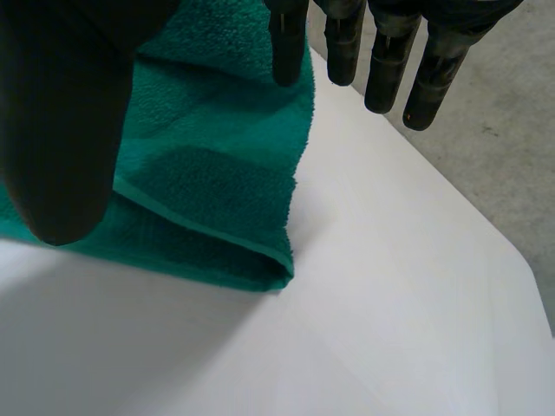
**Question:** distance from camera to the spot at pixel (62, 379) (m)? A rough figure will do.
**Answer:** It's about 0.12 meters away.

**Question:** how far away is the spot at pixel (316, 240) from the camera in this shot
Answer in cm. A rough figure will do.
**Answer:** Close to 27 centimeters.

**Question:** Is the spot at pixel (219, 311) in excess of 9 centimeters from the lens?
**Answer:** Yes.

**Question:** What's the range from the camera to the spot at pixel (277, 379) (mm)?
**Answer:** 173 millimeters or so.

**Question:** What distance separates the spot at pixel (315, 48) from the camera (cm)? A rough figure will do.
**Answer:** The camera is 68 centimeters from the spot at pixel (315, 48).

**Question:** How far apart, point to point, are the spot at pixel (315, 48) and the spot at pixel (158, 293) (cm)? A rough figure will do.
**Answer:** About 64 centimeters apart.

